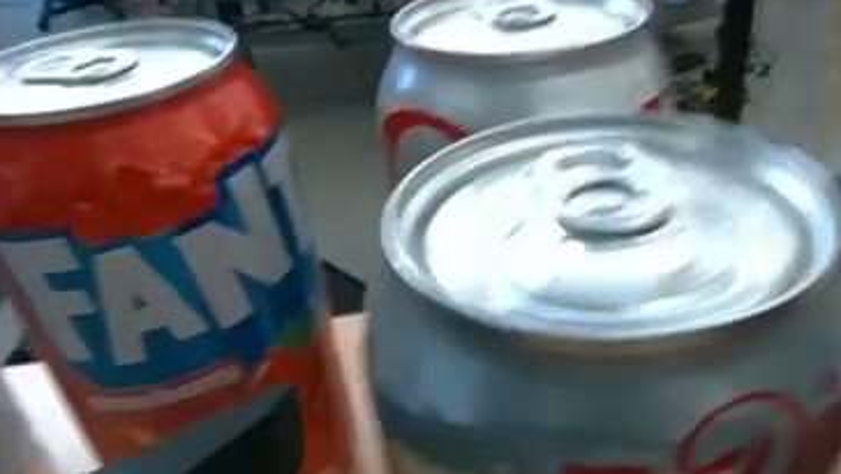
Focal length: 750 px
Query: Which side of the photo, top or bottom, should a crop start from so that the red can at (128,200) disappears before the Diet Coke can at (527,47)?
Result: Bottom
Query: If I tell someone standing where the camera is to look left of the red can at (128,200) to find the Diet Coke can at (527,47), is that correct advice?
Result: No
Query: In image coordinates where x increases rightward, what sign, negative or positive, does the horizontal displacement from the Diet Coke can at (527,47) to the red can at (128,200) have?
Result: Negative
